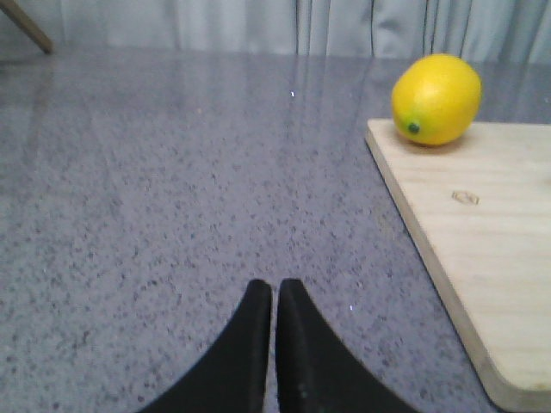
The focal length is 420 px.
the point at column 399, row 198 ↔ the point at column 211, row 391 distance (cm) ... 25.3
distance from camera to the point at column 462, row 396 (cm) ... 18.0
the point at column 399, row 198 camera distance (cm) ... 29.6
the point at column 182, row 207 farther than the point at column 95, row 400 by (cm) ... 12.3
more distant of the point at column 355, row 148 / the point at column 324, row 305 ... point at column 355, row 148
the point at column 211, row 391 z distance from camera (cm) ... 6.4
